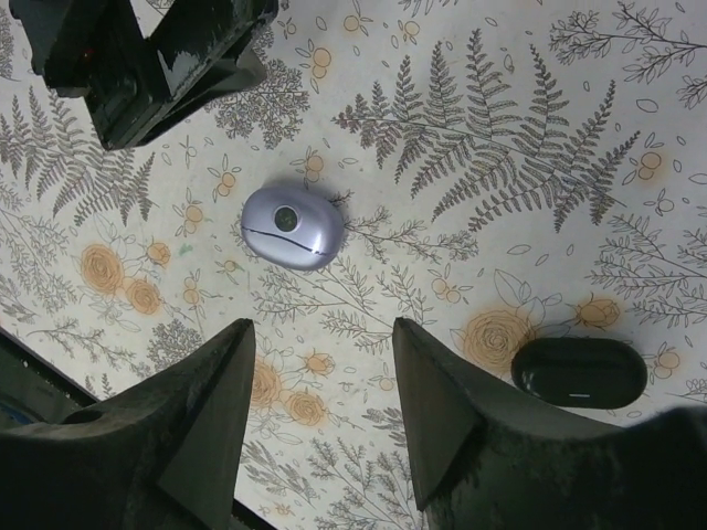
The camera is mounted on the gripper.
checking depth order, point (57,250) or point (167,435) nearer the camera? point (167,435)
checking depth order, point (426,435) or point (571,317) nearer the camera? point (426,435)
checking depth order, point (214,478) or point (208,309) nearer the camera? point (214,478)
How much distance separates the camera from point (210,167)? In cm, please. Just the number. 30.9
